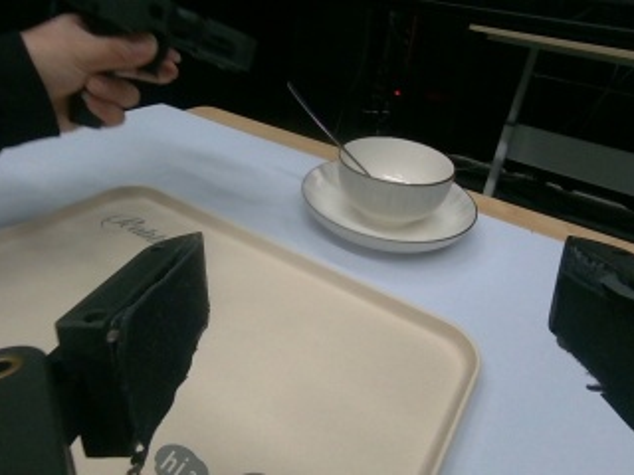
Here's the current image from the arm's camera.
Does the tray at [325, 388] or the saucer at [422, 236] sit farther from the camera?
saucer
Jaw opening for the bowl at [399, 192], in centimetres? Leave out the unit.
10.5
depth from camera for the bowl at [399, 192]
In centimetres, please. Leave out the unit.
38.2
